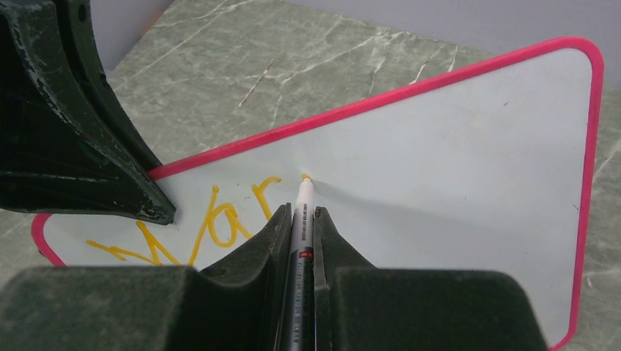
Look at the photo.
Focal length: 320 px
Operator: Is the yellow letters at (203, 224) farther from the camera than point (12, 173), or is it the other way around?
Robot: yellow letters at (203, 224)
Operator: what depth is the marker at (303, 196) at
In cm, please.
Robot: 15.9
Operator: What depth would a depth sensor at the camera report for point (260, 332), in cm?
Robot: 6.5
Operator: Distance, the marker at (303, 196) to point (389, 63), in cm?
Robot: 37.8
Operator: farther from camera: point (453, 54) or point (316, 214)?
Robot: point (453, 54)
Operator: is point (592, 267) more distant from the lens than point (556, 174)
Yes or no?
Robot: Yes
